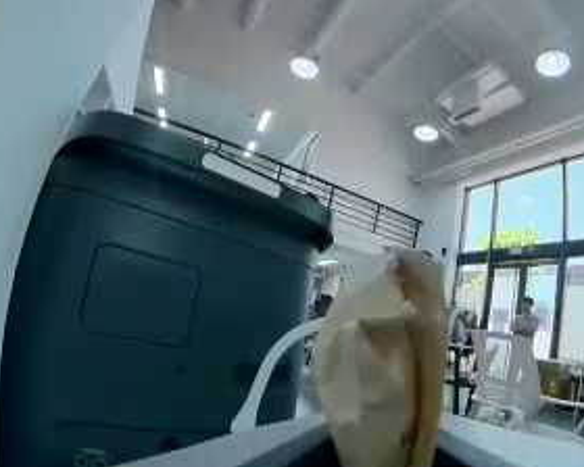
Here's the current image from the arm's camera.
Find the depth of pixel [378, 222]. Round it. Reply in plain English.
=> The distance from the camera to pixel [378, 222] is 637 centimetres.
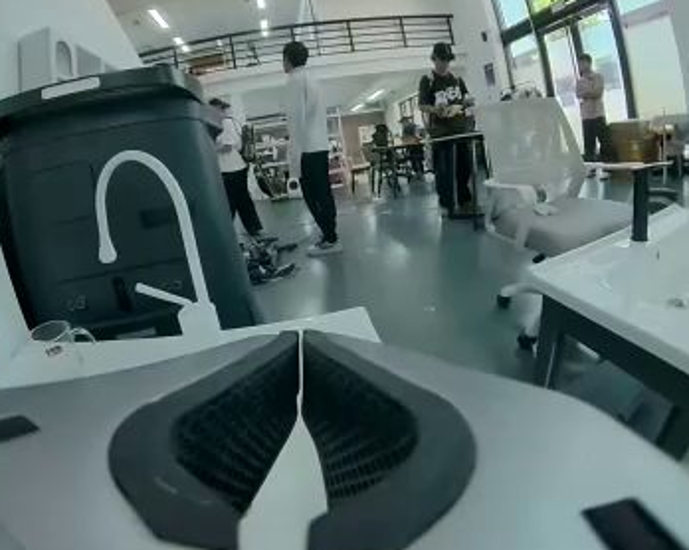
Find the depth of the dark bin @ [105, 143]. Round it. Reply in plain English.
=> The distance from the camera to the dark bin @ [105, 143] is 46 centimetres.
